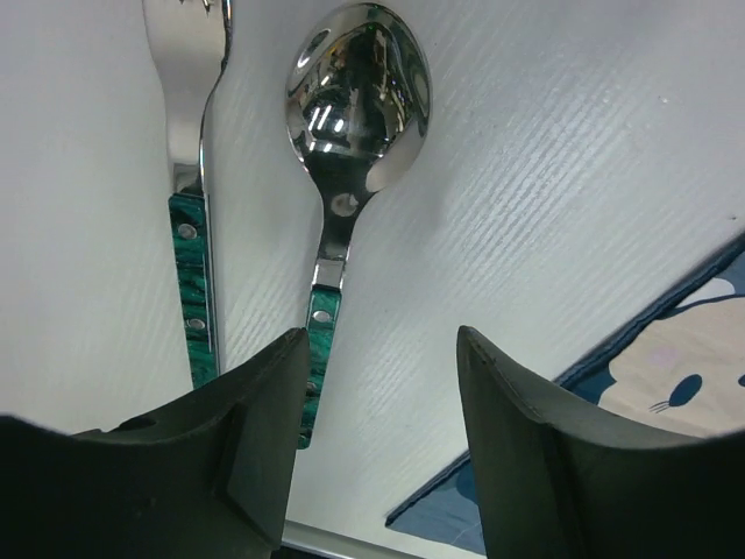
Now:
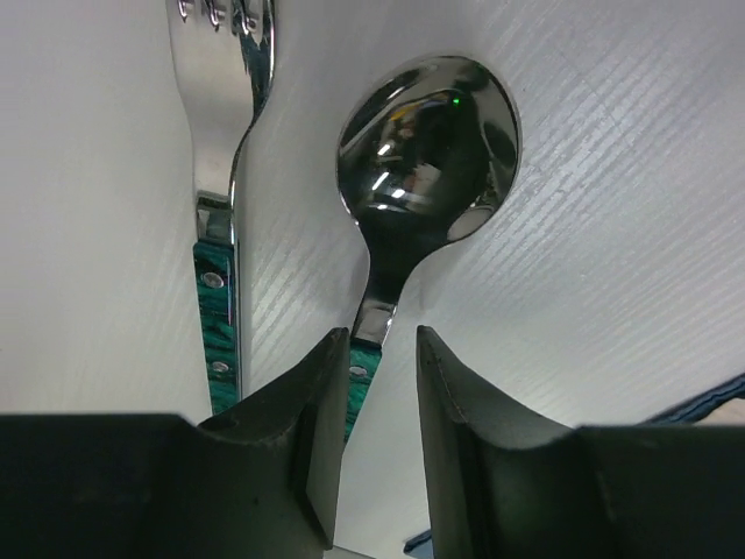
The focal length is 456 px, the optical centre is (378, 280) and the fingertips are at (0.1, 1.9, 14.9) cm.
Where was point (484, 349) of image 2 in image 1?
[433, 293]
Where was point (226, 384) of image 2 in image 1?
[203, 344]
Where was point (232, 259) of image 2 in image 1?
[203, 209]
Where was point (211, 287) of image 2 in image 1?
[186, 238]
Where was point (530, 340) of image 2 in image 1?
[470, 280]
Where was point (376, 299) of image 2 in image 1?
[332, 242]
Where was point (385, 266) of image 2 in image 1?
[336, 210]
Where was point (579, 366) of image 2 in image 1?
[517, 303]
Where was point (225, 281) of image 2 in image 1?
[198, 231]
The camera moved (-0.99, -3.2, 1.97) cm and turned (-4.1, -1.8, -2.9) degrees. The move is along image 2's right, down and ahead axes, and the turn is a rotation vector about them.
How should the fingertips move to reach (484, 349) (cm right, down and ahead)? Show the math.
In image 1: (433, 293)
Lens distortion: small
With the camera's turn undone = (433, 293) rotated by (4.1, 1.8, 2.9) degrees = (448, 263)
Shift in y = 263 − 349 = -86 px
Pixels from centre = 263 − 280 = -17 px
Depth = (focal length × move down − pixels from centre × move ahead) ÷ shift = (456 × (-3.2) − (-17) × 1.97) ÷ (-86) = (-1459.2 − (-33.49)) ÷ (-86) = -1425.71 ÷ (-86) = 16.6 cm
Right of the camera = (x − centre x) × depth ÷ focal length = (484 − 378) × 16.6 ÷ 456 = 3.9 cm
Down from the camera = (y − centre y) × depth ÷ focal length = (349 − 280) × 16.6 ÷ 456 = 2.5 cm
Offset = (right, down, depth) − fingertips = (3.9, 2.5, 16.6) − (0.1, 1.9, 14.9) = (3.8, 0.6, 1.7) cm
Between the fingers? maybe
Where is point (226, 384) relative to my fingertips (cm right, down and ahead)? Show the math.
In image 1: (203, 344)
Lens distortion: small
With the camera's turn undone = (203, 344) rotated by (4.1, 1.8, 2.9) degrees = (218, 302)
Shift in y = 302 − 384 = -82 px
Pixels from centre = 302 − 280 = 22 px
Depth = (focal length × move down − pixels from centre × move ahead) ÷ shift = (456 × (-3.2) − 22 × 1.97) ÷ (-82) = (-1459.2 − 43.34) ÷ (-82) = -1502.54 ÷ (-82) = 18.3 cm
Right of the camera = (x − centre x) × depth ÷ focal length = (226 − 378) × 18.3 ÷ 456 = -6.1 cm
Down from the camera = (y − centre y) × depth ÷ focal length = (384 − 280) × 18.3 ÷ 456 = 4.2 cm
Offset = (right, down, depth) − fingertips = (-6.1, 4.2, 18.3) − (0.1, 1.9, 14.9) = (-6.2, 2.3, 3.4) cm
Between the fingers? no
